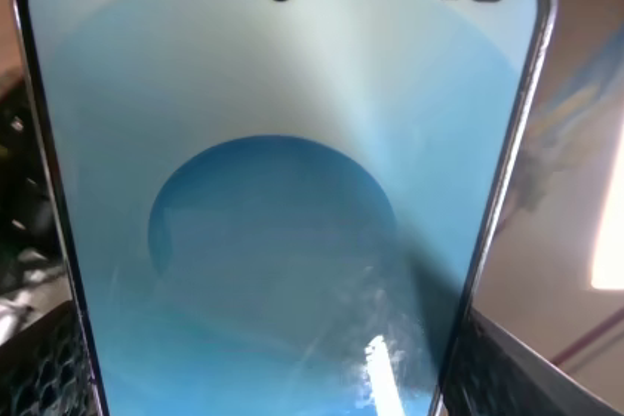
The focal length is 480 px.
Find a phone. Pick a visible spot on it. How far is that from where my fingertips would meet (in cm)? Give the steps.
Where the fingertips would meet: pixel (264, 324), depth ≈ 9.5 cm
Phone: pixel (283, 85), depth ≈ 7.0 cm
Forward = object depth - fingertip depth = 7.0 - 9.5 = -2.5 cm
Right of the fingertips ≈ 0.3 cm
Down from the fingertips ≈ -4.4 cm
Total distance = sqrt(forward^2 + right^2 + down^2) = sqrt((-2.5)^2 + 0.3^2 + (-4.4)^2) = 5.1 cm
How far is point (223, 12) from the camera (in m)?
0.065
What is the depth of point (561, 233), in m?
2.154
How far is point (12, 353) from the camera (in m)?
0.069
